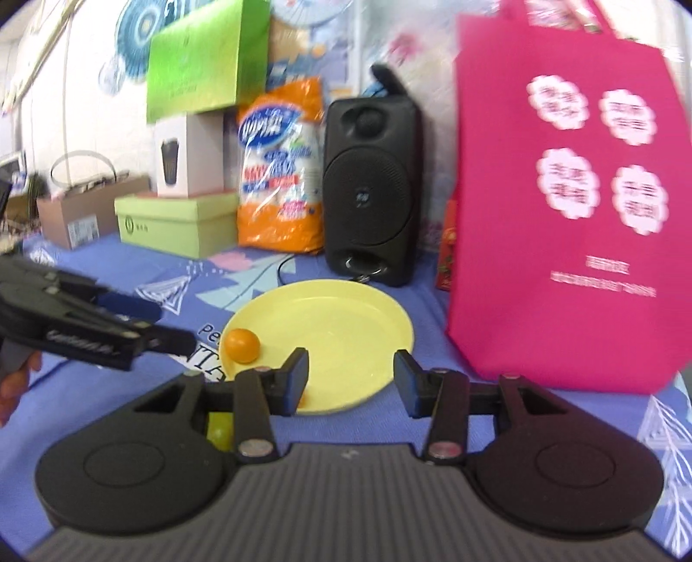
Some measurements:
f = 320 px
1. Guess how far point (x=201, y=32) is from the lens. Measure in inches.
15.5 in
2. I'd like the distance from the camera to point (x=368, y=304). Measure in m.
0.357 m
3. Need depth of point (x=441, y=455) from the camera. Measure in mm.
55 mm
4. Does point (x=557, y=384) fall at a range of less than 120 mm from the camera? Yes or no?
no
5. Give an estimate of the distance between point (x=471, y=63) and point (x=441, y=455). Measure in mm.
365 mm
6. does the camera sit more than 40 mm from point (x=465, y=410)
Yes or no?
yes
